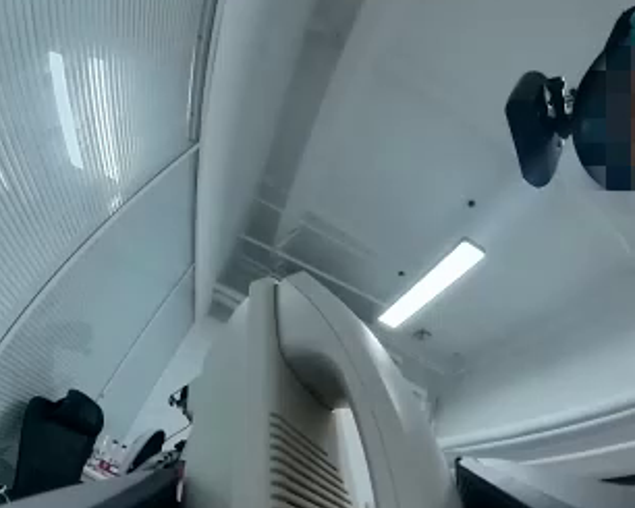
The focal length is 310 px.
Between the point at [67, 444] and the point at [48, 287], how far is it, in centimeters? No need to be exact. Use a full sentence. The segment joining the point at [48, 287] and the point at [67, 444] has a length of 77 cm.
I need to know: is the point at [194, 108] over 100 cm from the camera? yes
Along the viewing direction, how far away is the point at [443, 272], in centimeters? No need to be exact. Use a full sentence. Relative to the camera, the point at [443, 272] sits at a depth of 210 cm.
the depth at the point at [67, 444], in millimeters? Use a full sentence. The z-distance from the camera to the point at [67, 444] is 1004 mm.
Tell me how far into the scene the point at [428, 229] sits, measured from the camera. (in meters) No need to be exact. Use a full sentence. Relative to the camera, the point at [428, 229] sits at a depth of 2.60 m.
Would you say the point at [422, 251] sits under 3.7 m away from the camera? yes
